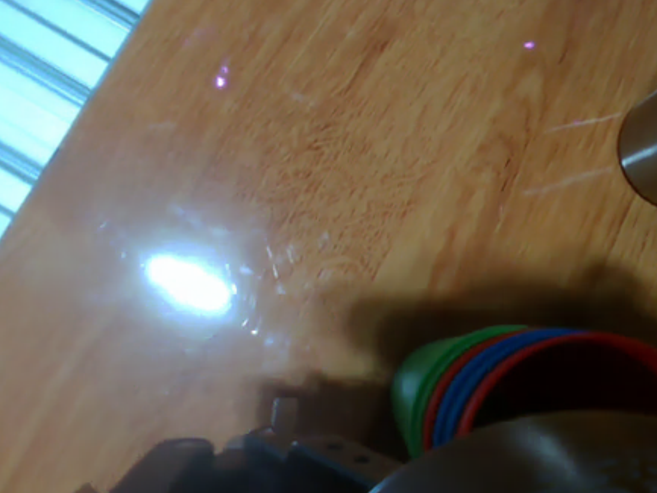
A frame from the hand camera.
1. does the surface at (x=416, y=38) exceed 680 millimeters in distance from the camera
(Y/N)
N
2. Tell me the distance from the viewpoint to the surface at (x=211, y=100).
approx. 339 millimeters
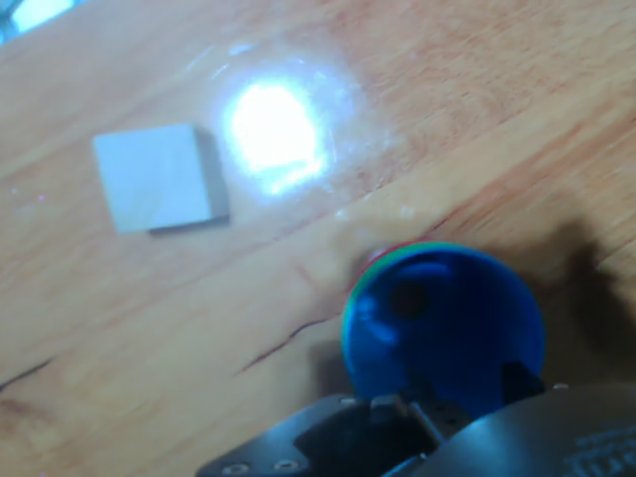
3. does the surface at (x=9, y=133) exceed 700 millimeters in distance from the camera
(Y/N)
N
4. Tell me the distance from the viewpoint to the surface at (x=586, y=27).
approx. 338 millimeters
